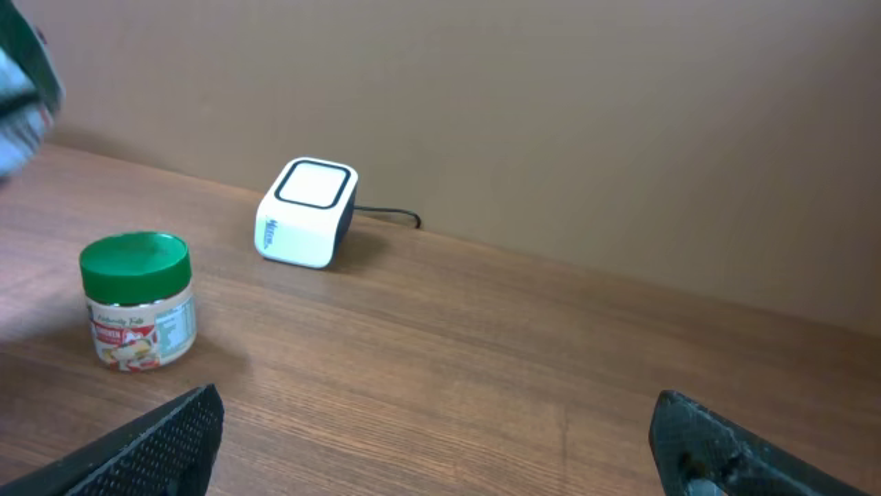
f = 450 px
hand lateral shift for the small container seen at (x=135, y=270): 201 millimeters to the left
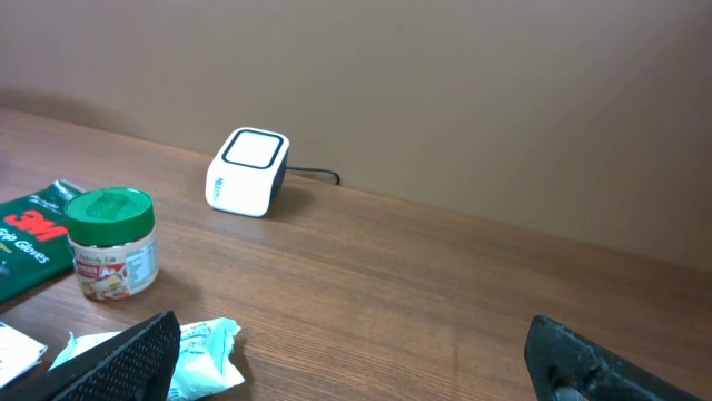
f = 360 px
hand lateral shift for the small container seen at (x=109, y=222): 199 millimeters to the left
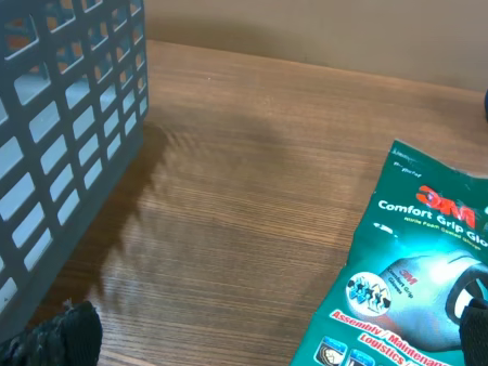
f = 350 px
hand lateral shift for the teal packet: 116 millimeters to the right
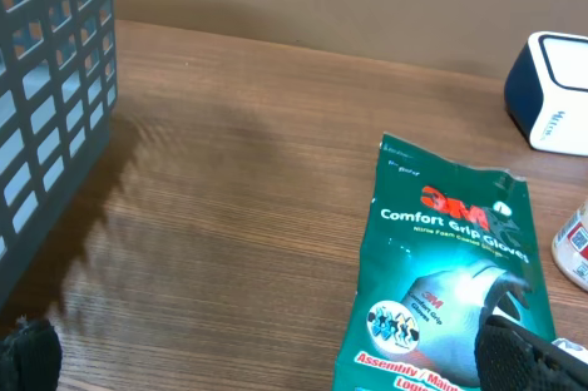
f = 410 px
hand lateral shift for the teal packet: 124 millimeters to the right
